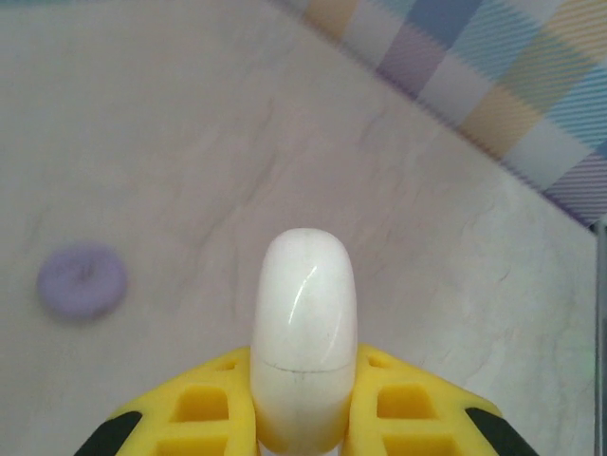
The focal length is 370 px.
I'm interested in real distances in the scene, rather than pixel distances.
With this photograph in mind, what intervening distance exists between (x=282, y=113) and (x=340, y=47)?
1.053 ft

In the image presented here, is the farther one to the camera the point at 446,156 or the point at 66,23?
the point at 446,156

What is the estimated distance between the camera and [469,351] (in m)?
0.329

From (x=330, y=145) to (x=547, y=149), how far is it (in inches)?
15.00

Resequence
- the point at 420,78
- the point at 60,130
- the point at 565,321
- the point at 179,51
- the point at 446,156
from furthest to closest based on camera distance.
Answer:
the point at 420,78
the point at 446,156
the point at 179,51
the point at 565,321
the point at 60,130

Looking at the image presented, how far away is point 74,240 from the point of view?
0.260 metres

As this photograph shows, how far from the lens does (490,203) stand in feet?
1.623

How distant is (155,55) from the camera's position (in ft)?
1.402

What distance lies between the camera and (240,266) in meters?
0.297

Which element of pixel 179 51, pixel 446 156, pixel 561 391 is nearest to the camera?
pixel 561 391

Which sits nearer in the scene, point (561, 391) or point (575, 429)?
point (575, 429)

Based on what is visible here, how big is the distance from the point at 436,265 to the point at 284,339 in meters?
0.351

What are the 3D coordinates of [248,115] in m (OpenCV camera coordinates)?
(-0.056, -0.129, 0.422)

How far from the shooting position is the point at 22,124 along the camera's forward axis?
30.4 cm

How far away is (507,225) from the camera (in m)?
0.479

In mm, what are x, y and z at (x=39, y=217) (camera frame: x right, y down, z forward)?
(-184, -9, 262)

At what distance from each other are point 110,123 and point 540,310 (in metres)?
0.475

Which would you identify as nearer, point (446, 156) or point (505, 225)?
point (505, 225)

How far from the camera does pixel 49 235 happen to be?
256mm

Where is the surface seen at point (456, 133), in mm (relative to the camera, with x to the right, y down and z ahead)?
(275, -166, 644)

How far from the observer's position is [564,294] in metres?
0.431

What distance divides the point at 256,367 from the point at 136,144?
1.047ft

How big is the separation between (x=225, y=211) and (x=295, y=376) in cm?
27.4
